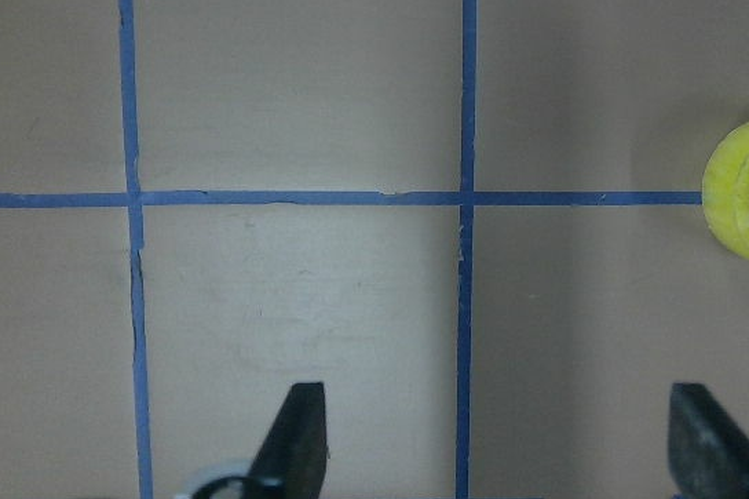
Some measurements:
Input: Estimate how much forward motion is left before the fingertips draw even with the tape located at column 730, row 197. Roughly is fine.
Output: 0.28 m
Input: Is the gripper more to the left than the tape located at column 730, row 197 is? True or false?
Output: True
